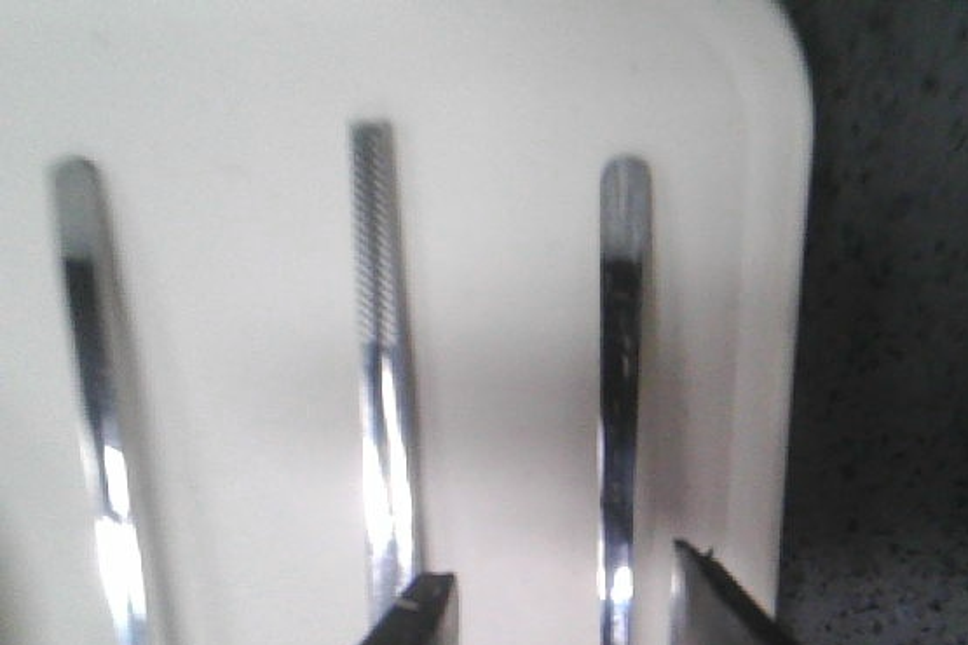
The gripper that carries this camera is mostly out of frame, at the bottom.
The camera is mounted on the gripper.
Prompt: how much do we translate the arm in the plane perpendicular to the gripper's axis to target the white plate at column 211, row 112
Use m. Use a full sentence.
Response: Lining up the fingers on the white plate at column 211, row 112 means moving them 0.069 meters to the left and 0.064 meters up.

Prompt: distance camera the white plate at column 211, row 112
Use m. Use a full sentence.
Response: The scene depth at the white plate at column 211, row 112 is 0.166 meters.

